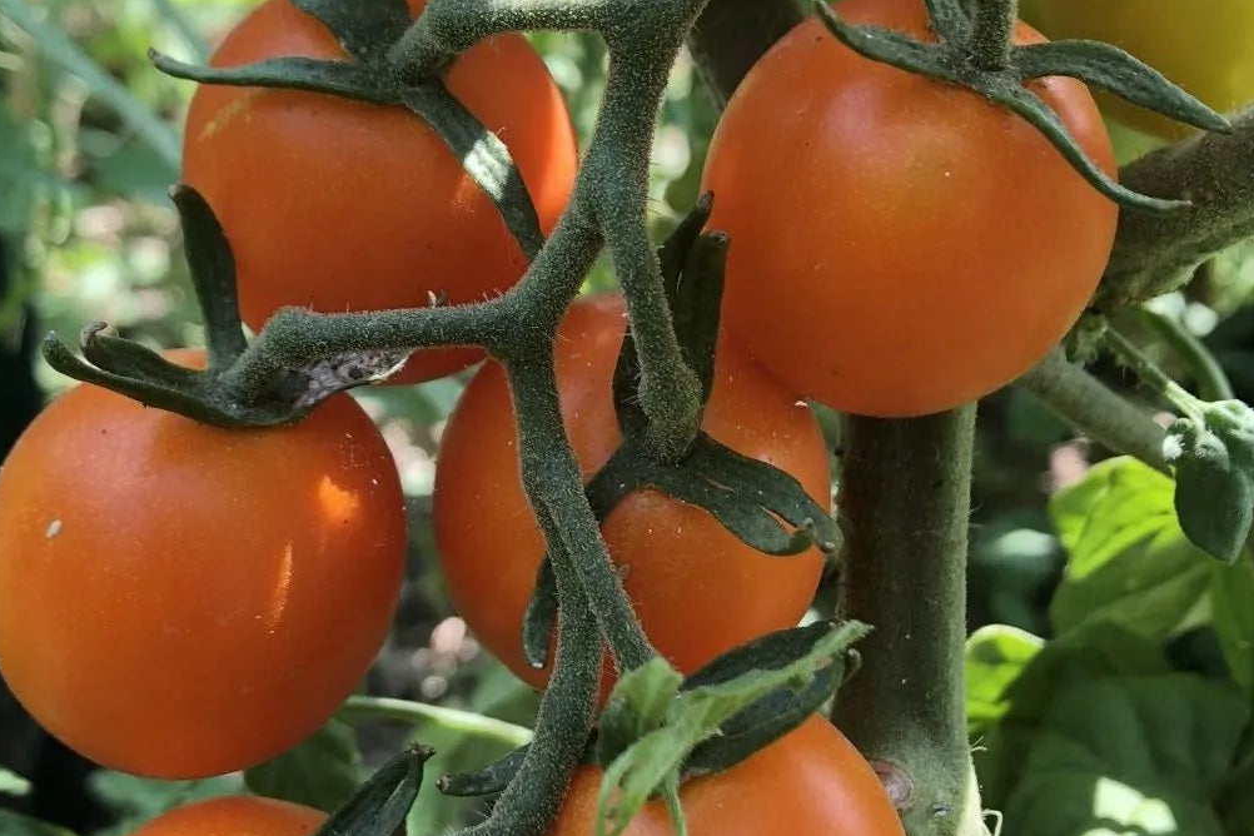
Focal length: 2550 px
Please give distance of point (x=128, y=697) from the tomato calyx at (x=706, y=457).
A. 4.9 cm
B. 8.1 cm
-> A
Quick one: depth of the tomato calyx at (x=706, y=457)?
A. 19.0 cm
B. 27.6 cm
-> A
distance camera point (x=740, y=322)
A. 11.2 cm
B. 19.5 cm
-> B
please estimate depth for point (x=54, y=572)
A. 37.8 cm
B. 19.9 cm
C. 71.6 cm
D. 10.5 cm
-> B
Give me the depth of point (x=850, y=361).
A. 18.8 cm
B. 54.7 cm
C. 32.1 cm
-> A
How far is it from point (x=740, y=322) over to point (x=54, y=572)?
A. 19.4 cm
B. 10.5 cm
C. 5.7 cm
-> C
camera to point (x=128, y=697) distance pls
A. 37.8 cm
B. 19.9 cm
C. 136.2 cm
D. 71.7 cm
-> B
